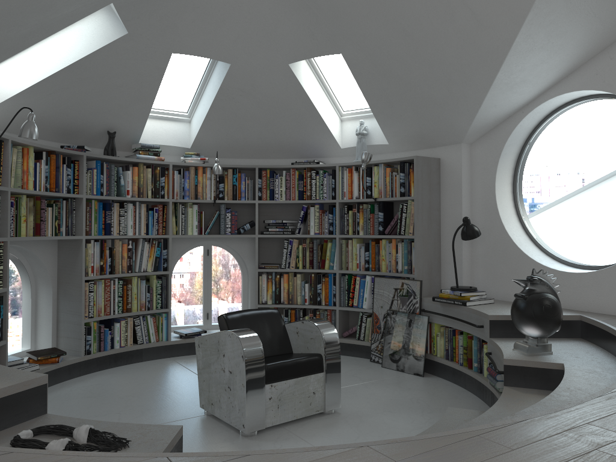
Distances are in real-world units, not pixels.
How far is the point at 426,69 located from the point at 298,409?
2.87 meters

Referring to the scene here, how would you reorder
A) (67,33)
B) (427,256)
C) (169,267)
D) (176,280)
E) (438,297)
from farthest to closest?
(176,280)
(169,267)
(427,256)
(438,297)
(67,33)

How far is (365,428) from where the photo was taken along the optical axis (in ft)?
11.8

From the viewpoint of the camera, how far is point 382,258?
216 inches

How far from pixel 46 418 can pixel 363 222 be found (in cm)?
384

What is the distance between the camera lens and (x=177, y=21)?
14.7 feet

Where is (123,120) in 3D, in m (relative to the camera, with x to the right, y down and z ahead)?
(-1.82, -0.93, 5.25)

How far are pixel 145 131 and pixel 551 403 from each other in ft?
15.2

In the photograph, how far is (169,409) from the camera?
3967 millimetres

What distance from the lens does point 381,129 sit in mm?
5503

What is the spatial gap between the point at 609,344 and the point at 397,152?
287cm

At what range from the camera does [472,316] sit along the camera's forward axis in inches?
172

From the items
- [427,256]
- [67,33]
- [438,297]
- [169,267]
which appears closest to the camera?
[67,33]

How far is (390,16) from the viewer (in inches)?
162

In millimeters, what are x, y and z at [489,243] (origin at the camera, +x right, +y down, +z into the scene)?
(1701, 270, 4984)

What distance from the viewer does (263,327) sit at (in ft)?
13.5

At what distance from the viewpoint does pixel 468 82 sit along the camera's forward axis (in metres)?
4.34

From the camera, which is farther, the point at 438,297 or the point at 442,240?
the point at 442,240

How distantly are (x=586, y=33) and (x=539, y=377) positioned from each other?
2.46 metres

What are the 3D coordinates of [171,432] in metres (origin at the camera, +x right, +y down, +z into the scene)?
(-0.55, 0.88, 2.16)

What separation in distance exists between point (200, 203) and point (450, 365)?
3.17 metres

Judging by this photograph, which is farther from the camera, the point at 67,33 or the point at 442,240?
the point at 442,240
